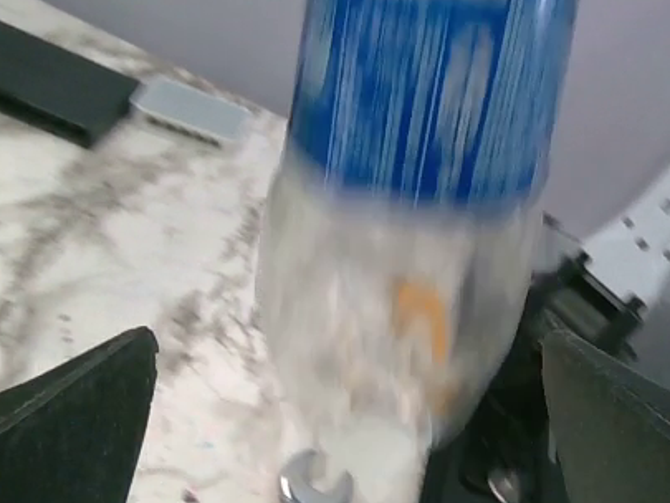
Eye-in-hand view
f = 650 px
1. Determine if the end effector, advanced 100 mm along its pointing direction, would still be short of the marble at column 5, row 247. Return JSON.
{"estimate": true}
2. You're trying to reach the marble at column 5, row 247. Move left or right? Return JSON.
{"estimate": "left"}
